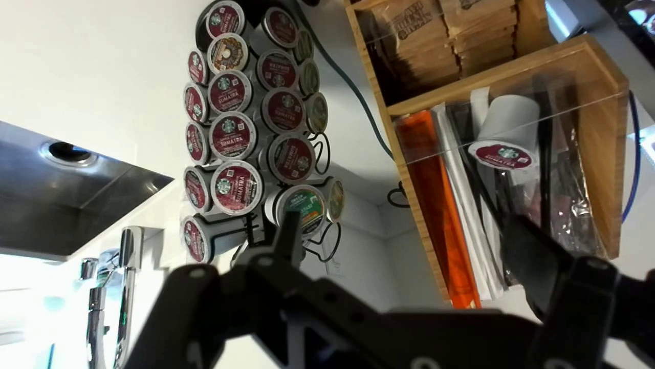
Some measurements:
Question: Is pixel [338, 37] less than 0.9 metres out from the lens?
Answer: Yep

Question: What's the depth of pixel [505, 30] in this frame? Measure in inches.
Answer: 15.2 inches

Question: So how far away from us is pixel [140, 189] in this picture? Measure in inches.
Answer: 40.6 inches

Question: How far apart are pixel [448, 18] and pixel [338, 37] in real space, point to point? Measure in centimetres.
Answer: 23.1 centimetres

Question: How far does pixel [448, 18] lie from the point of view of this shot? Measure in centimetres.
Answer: 37.0 centimetres

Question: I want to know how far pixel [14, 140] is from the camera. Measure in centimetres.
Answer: 89.7 centimetres

